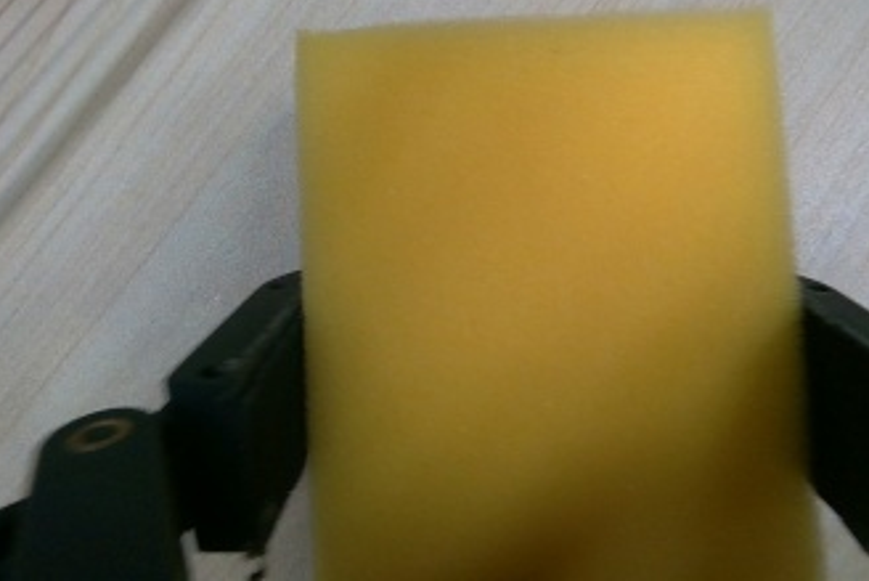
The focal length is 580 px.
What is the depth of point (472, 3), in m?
0.113
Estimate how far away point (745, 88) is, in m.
0.073
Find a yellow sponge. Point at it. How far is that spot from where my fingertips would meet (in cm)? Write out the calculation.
Where the fingertips would meet: at (536, 301), depth ≈ 11.4 cm
Yellow sponge: at (552, 335), depth ≈ 7.1 cm
Ahead = object depth - fingertip depth = 7.1 - 11.4 = -4.3 cm
Right of the fingertips ≈ -0.2 cm
Down from the fingertips ≈ 0.1 cm
Total distance = sqrt(ahead^2 + right^2 + down^2) = sqrt((-4.3)^2 + (-0.2)^2 + 0.1^2) = 4.3 cm
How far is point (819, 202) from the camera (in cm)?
11.2
